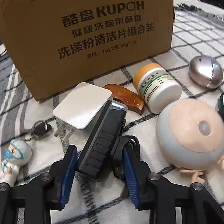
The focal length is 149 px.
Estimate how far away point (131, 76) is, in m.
0.194
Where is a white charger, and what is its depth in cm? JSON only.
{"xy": [84, 107], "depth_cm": 14.5}
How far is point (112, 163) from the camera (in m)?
0.111
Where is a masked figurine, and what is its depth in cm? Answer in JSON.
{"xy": [14, 160], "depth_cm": 12.0}
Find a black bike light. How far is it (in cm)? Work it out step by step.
Pixel: (101, 136)
Edge pixels: (90, 133), (113, 145)
Apparent span = √((113 - 90)² + (145 - 133)²) = 26 px
True span ≈ 2.0 cm
Distance = focal length × true span / apparent span = 149 × 2.0 / 26 = 11.5 cm
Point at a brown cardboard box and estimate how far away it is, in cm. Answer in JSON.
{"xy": [82, 27], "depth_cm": 14.1}
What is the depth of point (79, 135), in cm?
14.3
